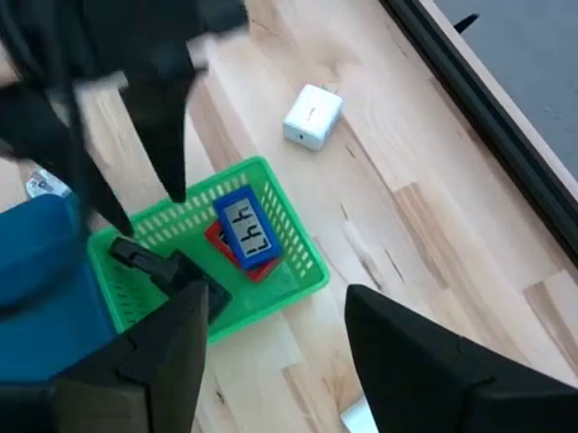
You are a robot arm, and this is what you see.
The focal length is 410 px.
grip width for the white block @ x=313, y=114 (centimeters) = 3.9
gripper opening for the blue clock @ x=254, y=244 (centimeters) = 3.4
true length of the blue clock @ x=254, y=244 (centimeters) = 6.4
